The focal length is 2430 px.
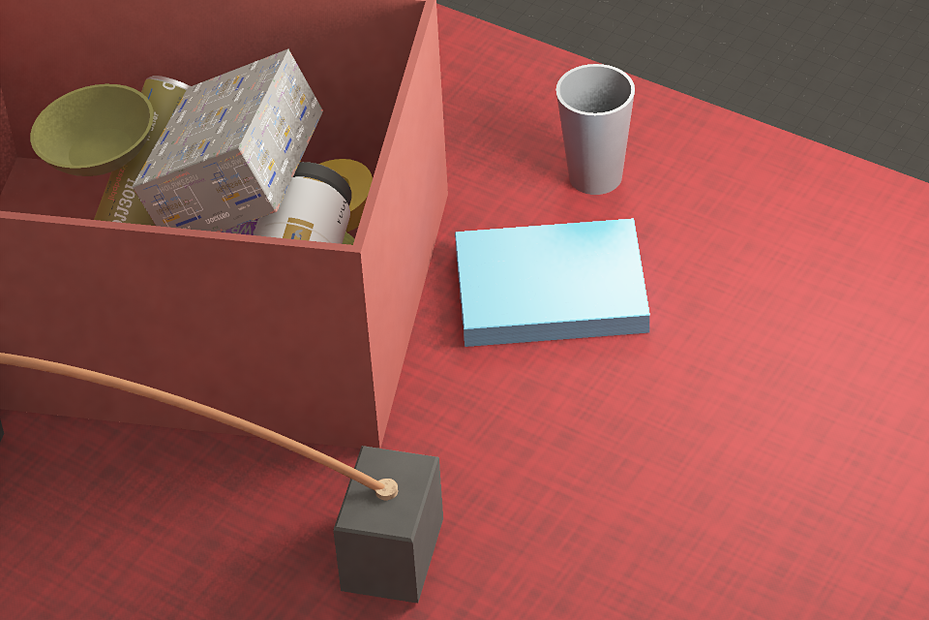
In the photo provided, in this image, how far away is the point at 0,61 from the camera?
82.90 inches

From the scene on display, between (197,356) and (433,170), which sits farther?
(433,170)

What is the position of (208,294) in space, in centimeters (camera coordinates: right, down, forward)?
(-19.3, -1.1, 183.5)

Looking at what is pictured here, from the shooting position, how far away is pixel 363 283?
70.69 inches

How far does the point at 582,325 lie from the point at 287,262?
310 millimetres

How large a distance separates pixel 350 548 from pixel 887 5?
75.97 inches

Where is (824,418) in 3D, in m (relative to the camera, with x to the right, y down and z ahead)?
(0.287, 0.086, 1.938)

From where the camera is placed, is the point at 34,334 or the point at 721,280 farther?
the point at 721,280

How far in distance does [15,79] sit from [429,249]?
0.394 m

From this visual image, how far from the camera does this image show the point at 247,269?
5.929ft

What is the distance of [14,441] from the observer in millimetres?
1956

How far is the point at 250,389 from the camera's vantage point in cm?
190.5

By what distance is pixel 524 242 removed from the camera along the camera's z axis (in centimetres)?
205.9

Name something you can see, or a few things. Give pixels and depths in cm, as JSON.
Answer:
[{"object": "box", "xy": [551, 282], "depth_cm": 202.5}, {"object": "cup", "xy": [595, 125], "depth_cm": 206.0}]

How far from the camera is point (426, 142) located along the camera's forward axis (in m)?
2.000

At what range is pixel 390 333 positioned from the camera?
6.315ft

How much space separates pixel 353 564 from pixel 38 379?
0.321 m
